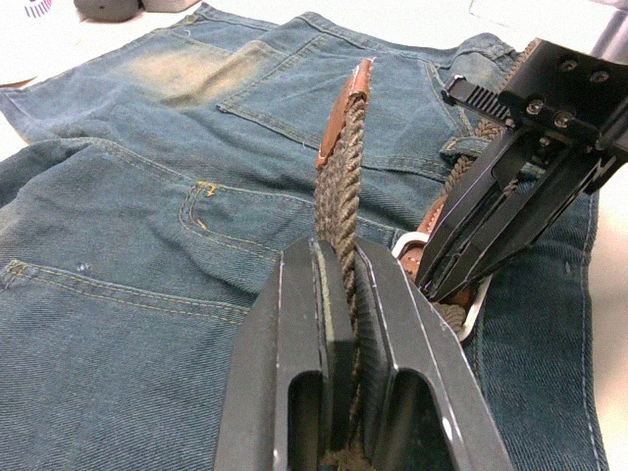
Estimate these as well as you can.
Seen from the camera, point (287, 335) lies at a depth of 0.061 m.
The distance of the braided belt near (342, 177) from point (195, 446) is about 0.126 m.
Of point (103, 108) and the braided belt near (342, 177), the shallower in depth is the braided belt near (342, 177).
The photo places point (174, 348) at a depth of 0.181 m.
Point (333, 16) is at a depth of 0.463 m.
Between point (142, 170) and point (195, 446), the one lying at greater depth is point (142, 170).
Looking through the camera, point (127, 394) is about 0.167 m away.
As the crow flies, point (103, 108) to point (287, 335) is 0.335 m.
